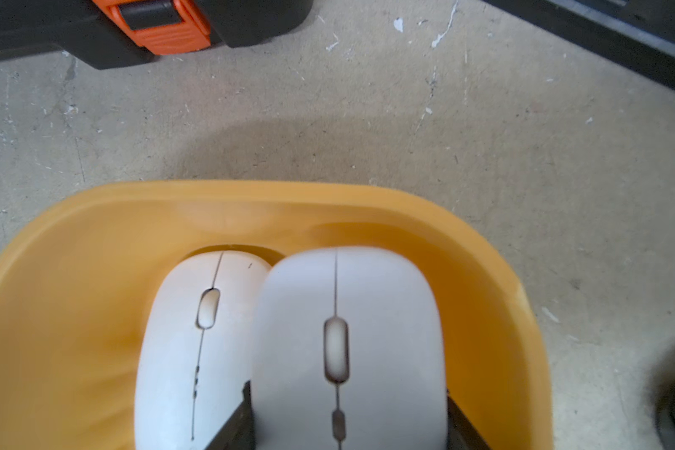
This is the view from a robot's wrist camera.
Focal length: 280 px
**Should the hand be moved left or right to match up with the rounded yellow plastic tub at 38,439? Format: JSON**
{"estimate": "left"}

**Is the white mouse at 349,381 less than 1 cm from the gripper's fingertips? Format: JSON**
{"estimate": false}

